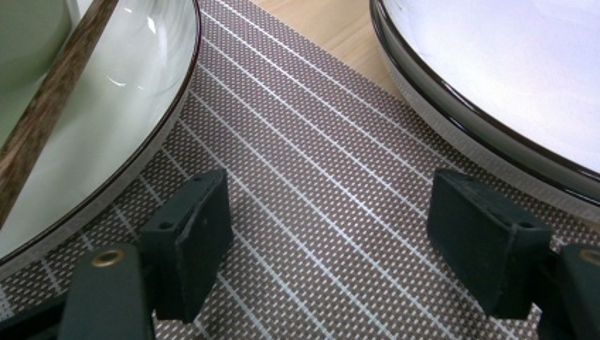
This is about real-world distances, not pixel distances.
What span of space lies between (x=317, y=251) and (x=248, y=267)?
0.076ft

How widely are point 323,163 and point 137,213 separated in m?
0.070

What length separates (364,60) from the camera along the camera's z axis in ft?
0.493

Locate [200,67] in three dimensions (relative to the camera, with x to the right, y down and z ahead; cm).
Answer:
(-4.8, -4.9, 14.6)

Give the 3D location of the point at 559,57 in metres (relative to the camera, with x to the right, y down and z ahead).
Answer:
(0.120, -0.052, 0.141)

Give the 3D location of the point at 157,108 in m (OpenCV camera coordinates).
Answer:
(-0.056, -0.024, 0.120)

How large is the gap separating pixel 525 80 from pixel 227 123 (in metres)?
0.132

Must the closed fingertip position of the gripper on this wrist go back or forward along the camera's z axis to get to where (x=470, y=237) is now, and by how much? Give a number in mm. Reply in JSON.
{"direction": "back", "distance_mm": 39}

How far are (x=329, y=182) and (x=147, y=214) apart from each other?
66mm

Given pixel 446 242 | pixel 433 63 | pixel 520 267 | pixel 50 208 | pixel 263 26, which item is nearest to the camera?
pixel 520 267

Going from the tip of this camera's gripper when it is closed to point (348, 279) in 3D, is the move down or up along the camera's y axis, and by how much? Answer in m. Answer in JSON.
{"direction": "down", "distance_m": 0.028}

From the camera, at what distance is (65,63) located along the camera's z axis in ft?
0.296

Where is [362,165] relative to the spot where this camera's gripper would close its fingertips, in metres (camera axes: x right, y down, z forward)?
(0.015, -0.009, 0.006)

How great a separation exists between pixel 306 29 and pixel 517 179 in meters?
0.123

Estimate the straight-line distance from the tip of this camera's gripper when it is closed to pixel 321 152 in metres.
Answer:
0.017

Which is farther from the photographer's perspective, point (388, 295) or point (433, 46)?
point (433, 46)

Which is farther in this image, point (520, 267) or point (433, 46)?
point (433, 46)

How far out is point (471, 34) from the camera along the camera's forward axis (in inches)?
5.66

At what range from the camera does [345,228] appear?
106 millimetres

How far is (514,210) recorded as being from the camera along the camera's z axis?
2.69 inches

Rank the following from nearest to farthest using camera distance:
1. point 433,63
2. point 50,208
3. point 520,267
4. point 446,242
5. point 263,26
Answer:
1. point 520,267
2. point 446,242
3. point 50,208
4. point 433,63
5. point 263,26

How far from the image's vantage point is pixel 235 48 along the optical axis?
0.502 ft

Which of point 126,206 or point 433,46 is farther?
point 433,46

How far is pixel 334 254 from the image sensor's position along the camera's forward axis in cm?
10.2

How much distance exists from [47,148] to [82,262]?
8.4cm

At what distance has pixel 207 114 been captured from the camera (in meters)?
0.131

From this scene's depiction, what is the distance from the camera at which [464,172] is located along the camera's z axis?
0.110m
